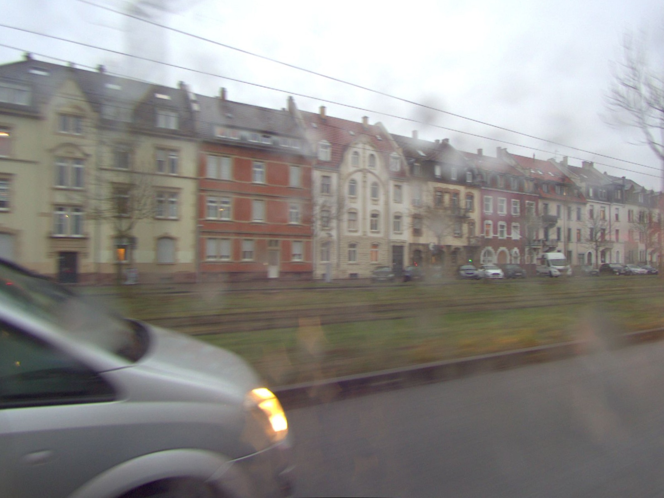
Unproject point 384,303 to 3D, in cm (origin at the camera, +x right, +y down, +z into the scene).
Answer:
(175, 174, 1344)

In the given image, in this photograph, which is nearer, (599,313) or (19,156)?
(599,313)

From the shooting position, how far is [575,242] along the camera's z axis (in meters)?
62.6

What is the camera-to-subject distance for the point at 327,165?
4185 cm

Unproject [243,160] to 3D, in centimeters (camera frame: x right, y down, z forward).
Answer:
(-805, -782, 3789)

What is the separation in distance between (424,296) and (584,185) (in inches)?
2457

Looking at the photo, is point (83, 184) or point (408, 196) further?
point (408, 196)

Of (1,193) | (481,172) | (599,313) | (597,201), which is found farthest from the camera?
(597,201)

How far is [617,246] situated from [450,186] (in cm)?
3992

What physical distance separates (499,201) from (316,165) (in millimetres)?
28130

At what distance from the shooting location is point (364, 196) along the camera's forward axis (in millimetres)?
44039

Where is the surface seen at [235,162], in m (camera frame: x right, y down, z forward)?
(-8.65, -7.54, 37.36)

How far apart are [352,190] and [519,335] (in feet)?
126

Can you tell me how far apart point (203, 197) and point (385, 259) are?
20042 mm

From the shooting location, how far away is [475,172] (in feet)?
173

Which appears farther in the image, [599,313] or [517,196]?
[517,196]

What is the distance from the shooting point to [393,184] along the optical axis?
46.3m

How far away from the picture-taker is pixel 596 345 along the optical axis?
22.1 ft

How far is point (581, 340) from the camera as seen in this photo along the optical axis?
22.3ft

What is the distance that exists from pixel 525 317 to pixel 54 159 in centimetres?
3411

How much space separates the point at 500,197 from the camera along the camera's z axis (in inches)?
2163

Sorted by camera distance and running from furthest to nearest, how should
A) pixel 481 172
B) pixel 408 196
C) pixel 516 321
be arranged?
pixel 481 172 → pixel 408 196 → pixel 516 321

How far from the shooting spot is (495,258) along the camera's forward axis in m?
53.8
